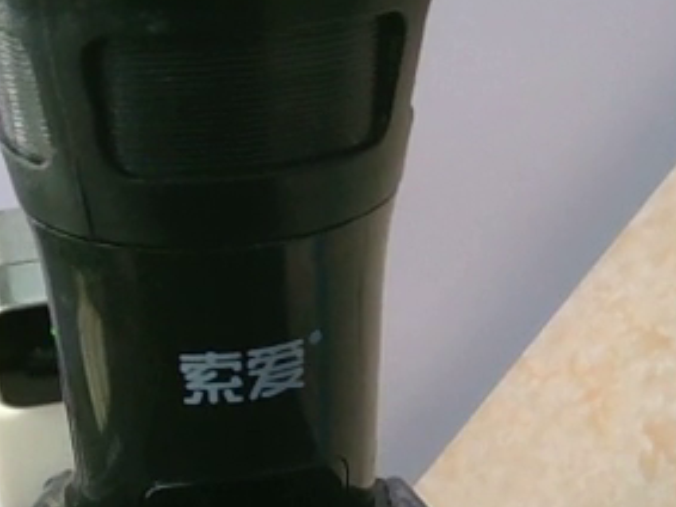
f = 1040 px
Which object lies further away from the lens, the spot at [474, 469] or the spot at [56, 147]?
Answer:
The more distant is the spot at [474, 469].
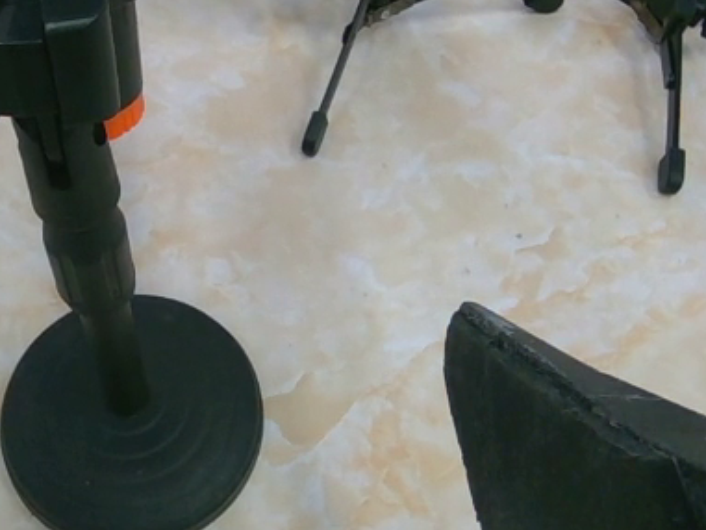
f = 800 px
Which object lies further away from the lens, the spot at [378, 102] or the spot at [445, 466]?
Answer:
The more distant is the spot at [378, 102].
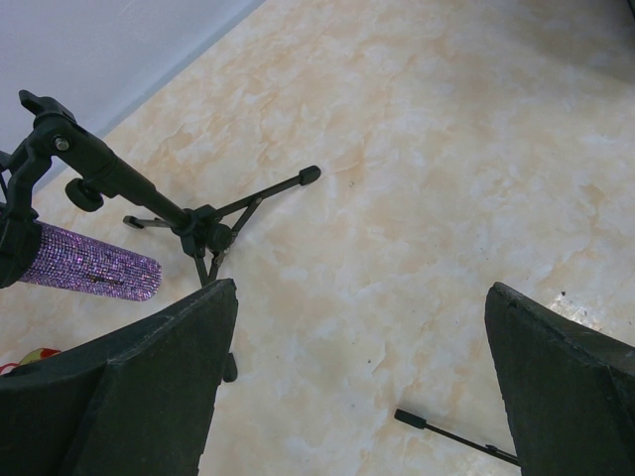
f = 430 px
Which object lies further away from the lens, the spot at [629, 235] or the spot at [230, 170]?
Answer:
The more distant is the spot at [230, 170].
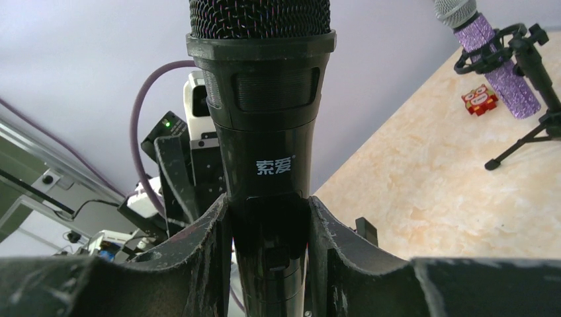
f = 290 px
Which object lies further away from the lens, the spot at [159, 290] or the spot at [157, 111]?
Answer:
The more distant is the spot at [157, 111].
